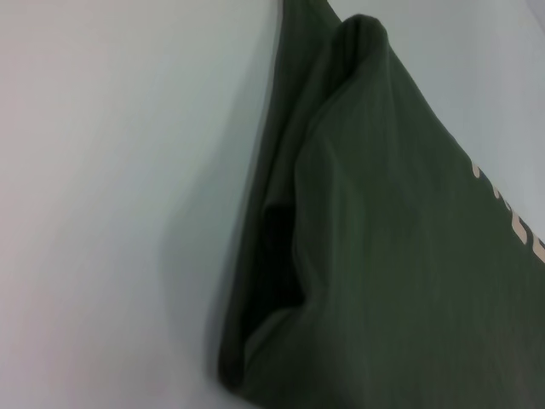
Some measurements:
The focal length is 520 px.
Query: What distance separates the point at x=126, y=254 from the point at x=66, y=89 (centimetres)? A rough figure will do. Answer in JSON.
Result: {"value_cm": 6}
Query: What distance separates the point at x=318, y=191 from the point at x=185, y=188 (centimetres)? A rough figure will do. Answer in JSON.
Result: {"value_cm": 6}
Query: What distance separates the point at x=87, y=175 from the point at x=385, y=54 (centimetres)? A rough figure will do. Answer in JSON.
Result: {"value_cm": 17}
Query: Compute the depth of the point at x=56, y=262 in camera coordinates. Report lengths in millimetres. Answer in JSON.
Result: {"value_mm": 151}
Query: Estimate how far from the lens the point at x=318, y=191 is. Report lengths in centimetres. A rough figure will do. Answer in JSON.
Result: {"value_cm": 22}
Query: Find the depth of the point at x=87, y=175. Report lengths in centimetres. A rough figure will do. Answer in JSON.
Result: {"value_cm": 17}
